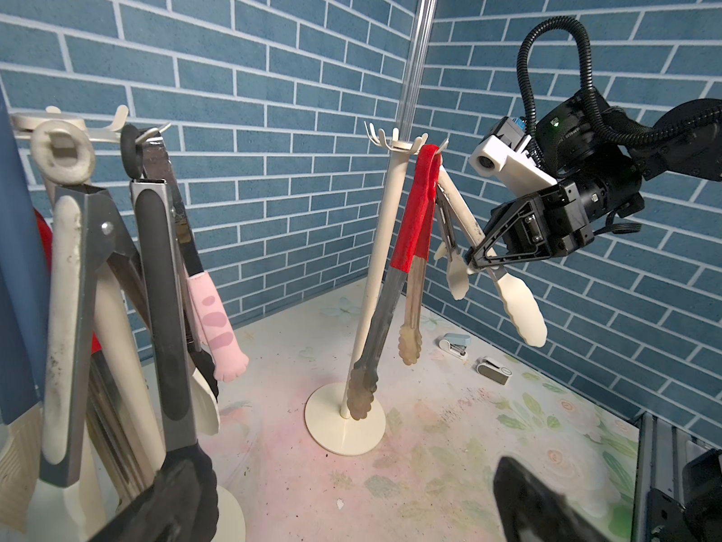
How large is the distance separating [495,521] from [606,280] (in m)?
0.51

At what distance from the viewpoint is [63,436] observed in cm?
13.0

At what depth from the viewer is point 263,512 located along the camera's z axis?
36.4 centimetres

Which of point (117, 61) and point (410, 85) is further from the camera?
point (410, 85)

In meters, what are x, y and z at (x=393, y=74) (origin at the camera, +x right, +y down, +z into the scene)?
(0.078, -0.455, 0.792)

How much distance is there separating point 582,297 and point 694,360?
0.20 meters

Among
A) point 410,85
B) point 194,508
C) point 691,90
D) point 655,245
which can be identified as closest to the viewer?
point 194,508

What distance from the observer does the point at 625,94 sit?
0.59 meters

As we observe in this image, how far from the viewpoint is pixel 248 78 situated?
1.719 feet

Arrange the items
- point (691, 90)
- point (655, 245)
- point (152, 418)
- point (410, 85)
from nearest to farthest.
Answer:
point (152, 418), point (691, 90), point (655, 245), point (410, 85)

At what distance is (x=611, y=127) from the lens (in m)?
0.34

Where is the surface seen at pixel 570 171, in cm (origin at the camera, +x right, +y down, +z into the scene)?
(22.4, -9.8, 34.6)

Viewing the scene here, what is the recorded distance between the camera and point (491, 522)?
0.41 meters

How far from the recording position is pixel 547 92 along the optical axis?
66.4cm

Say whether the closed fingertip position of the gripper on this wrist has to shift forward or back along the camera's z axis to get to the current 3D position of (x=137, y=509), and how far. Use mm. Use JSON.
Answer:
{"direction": "back", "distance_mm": 26}

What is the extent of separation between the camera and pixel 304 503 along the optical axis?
382 millimetres

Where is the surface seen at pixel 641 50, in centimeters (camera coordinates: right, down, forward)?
(47.5, -34.8, 57.0)

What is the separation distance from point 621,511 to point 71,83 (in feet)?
3.08

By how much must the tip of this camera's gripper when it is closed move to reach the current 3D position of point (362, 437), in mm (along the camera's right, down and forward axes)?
(6, 198, 385)

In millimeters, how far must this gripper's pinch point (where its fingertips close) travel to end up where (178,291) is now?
122

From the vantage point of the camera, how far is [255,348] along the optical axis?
60.1 centimetres

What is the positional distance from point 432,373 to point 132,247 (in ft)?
1.97

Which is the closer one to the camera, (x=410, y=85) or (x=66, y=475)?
(x=66, y=475)

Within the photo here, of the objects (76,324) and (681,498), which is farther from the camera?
(681,498)

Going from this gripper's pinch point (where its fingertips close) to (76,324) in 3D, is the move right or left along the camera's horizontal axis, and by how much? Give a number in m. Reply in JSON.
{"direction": "left", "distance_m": 0.120}

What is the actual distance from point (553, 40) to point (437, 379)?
666 millimetres

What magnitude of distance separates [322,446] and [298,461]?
0.139 feet
